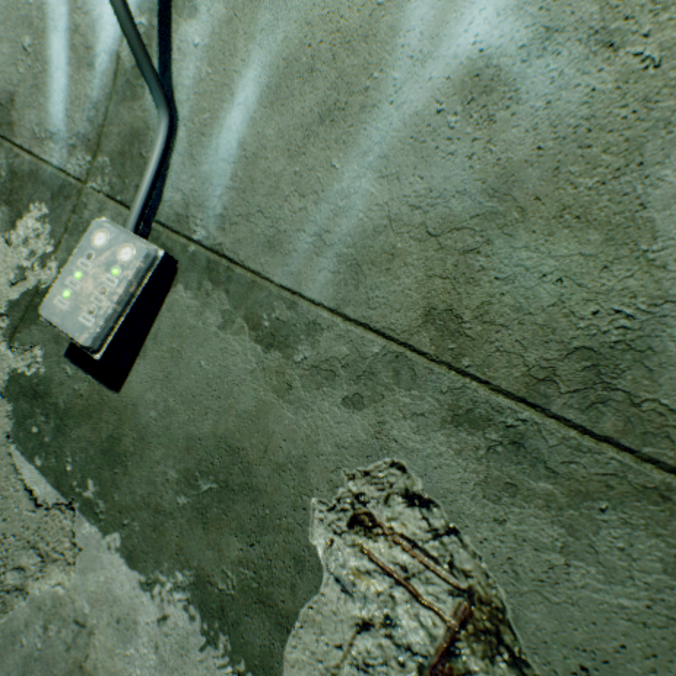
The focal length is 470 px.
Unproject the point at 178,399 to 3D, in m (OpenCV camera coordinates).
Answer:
(-0.51, 0.20, 1.45)

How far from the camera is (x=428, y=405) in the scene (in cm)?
109

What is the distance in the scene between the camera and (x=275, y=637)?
111cm

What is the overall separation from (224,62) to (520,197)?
981mm

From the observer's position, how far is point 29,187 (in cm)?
178

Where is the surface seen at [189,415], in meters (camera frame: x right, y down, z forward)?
(-0.47, 0.25, 1.42)

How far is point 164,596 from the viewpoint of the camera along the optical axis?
128cm

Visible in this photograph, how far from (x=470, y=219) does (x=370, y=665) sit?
1.01 meters

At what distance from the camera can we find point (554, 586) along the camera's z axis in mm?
881

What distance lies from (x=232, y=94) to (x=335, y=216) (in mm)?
521

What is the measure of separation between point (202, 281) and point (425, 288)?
29.1 inches

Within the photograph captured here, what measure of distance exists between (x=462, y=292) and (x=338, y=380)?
0.38 meters

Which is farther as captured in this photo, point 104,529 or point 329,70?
point 104,529

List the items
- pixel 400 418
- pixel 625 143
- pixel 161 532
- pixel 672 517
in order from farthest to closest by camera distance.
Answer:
1. pixel 161 532
2. pixel 400 418
3. pixel 625 143
4. pixel 672 517

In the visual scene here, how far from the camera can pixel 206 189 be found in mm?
1498

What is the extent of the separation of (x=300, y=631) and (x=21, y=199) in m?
1.84

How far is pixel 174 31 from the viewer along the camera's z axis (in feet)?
4.91

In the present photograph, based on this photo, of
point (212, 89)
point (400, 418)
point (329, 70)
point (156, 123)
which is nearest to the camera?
point (400, 418)

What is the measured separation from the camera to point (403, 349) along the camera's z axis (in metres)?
1.14

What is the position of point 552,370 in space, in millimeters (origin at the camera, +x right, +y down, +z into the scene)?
(427, 68, 968)

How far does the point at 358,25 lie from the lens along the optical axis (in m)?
1.20

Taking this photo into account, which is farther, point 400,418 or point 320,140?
point 320,140
